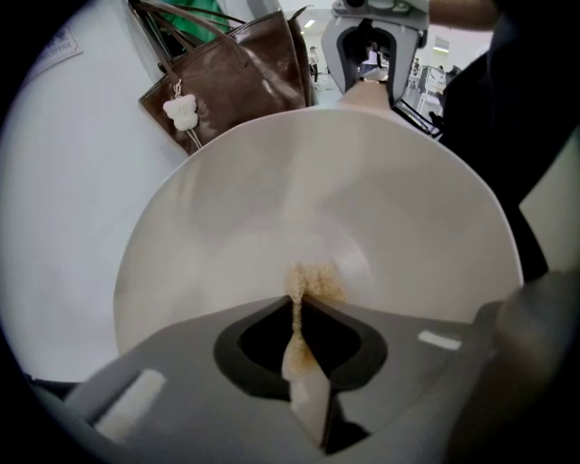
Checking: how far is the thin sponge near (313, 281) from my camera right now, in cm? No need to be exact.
approx. 11 centimeters
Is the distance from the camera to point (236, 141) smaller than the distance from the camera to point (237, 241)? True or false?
true
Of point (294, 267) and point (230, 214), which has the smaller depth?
point (294, 267)
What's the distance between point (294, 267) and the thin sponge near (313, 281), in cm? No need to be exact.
approx. 2 centimeters
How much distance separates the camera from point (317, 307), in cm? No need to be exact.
approx. 9 centimeters
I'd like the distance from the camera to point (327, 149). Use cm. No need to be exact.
approx. 13 centimeters
